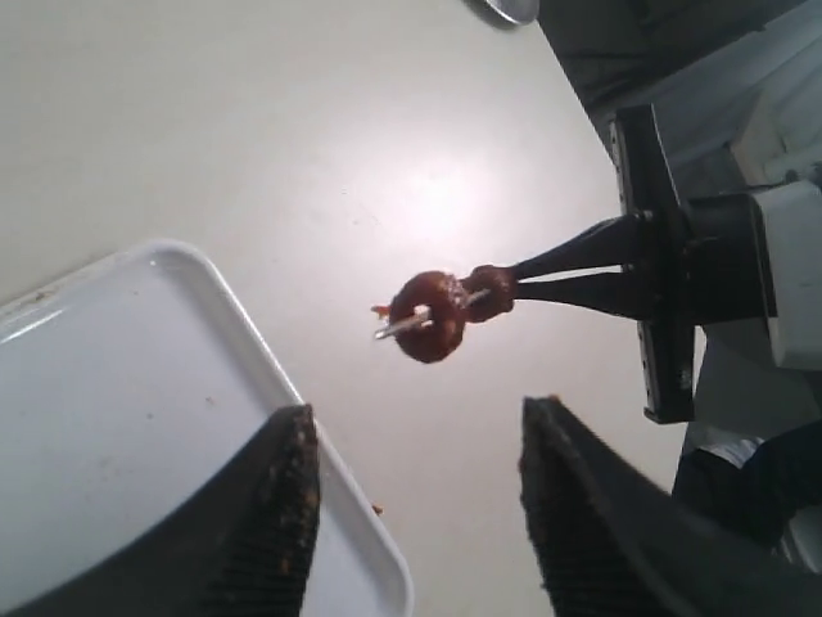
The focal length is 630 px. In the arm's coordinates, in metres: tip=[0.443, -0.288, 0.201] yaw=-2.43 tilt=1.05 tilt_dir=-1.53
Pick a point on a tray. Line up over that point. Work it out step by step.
Tray: pixel (141, 375)
Where the gripper would land: (13, 496)
Offset right in the picture ≈ 0.043 m
Offset up in the picture ≈ 0.057 m
Picture right, in the arm's axes = (cos(yaw), sin(yaw)) = (cos(-2.43), sin(-2.43)) = (-0.757, -0.653)
Picture up, in the arm's axes = (-sin(yaw), cos(yaw)) = (0.653, -0.757)
Move = offset right × picture right + offset up × picture up = 0.043 × (-0.757, -0.653) + 0.057 × (0.653, -0.757) = (0.005, -0.071) m
Goal = tip + move = (0.443, -0.288) + (0.005, -0.071) = (0.448, -0.359) m
Distance to move = √(0.005² + (-0.071)²) = 0.071 m
Lined up already (within 0.02 m)? 0.071 ≥ 0.02, so no
